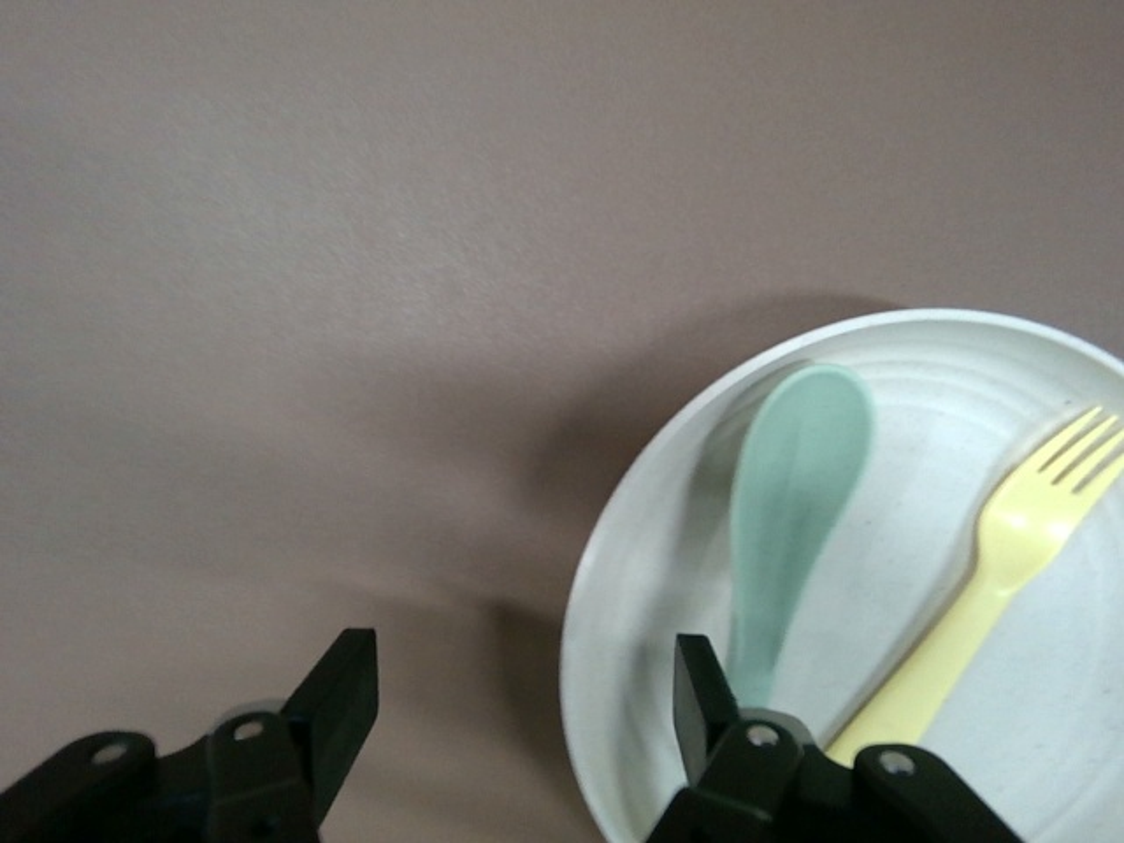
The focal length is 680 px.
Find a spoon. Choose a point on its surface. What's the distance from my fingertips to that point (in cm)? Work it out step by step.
Where the fingertips would meet: pixel (524, 686), depth ≈ 16.4 cm
Spoon: pixel (805, 446), depth ≈ 19.5 cm
Forward = object depth − fingertip depth = 19.5 − 16.4 = 3.1 cm
Right of the fingertips ≈ 7.8 cm
Down from the fingertips ≈ -5.7 cm
Straight-line distance = √(forward² + right² + down²) = √(3.1² + 7.8² + (-5.7)²) = 10.1 cm
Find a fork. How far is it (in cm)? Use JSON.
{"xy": [1031, 513], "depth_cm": 20.4}
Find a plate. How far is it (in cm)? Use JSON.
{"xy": [970, 385], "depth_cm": 20.6}
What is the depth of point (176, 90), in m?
0.192
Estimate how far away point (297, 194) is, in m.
0.197
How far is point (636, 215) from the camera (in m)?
0.202
